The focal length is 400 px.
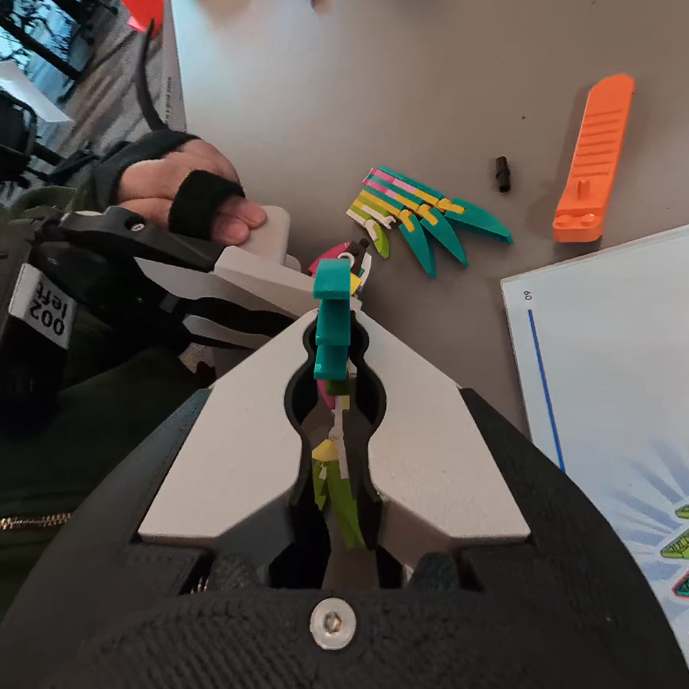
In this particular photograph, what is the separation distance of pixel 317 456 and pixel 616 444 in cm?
10.9

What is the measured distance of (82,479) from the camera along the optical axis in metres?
0.214

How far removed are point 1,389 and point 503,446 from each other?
0.650 ft

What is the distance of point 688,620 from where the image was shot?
11.2 centimetres

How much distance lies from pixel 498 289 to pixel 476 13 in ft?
0.542

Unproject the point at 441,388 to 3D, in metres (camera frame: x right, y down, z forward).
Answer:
(0.023, 0.011, 0.096)

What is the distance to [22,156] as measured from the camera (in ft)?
6.936

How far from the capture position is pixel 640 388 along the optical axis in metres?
0.135

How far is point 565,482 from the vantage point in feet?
0.239

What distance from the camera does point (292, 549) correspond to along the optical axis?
19.3cm

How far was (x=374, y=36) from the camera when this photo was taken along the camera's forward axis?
0.266m

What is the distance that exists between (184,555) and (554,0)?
273mm

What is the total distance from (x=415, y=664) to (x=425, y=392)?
0.057 metres

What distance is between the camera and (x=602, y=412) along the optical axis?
13.8 cm

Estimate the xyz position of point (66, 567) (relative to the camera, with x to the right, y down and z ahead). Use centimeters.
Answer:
(-4.2, 3.4, 5.9)

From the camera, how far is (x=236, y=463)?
0.249 feet

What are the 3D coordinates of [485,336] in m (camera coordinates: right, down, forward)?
(0.060, -0.003, 0.171)

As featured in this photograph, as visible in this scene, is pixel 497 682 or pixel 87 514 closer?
pixel 497 682

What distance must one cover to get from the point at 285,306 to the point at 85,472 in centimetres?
15.3
